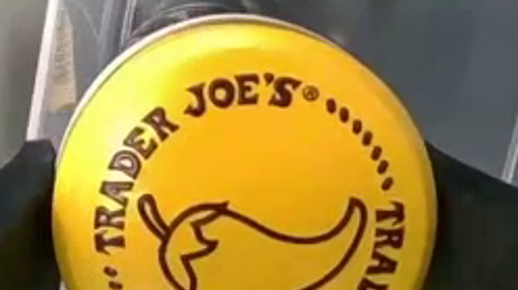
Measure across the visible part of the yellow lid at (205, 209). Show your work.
Physical size ≈ 4.6 cm
Edges: (55, 209), (433, 209)
Size in the image = 433 - 55 = 378 px
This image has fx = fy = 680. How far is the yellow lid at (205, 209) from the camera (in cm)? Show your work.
Distance = focal length * physical size / size in the image = 680 * 4.6 / 378 = 8.3 cm
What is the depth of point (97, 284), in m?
0.083
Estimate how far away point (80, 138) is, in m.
0.083
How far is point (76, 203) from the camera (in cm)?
8.3
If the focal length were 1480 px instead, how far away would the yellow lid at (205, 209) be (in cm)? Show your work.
Distance = focal length * physical size / size in the image = 1480 * 4.6 / 378 = 18.0 cm
